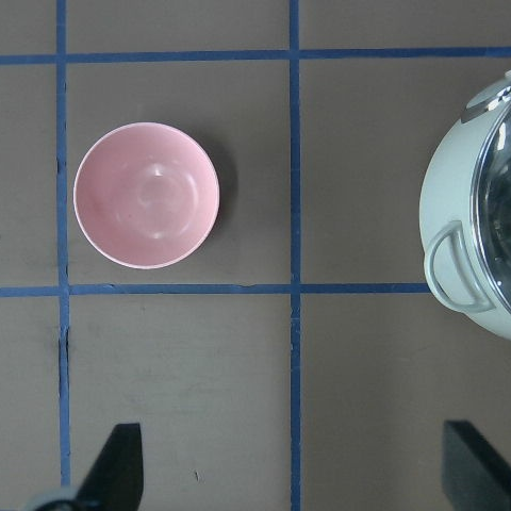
The distance from the fingertips to the pink bowl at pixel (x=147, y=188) is 15.0in.
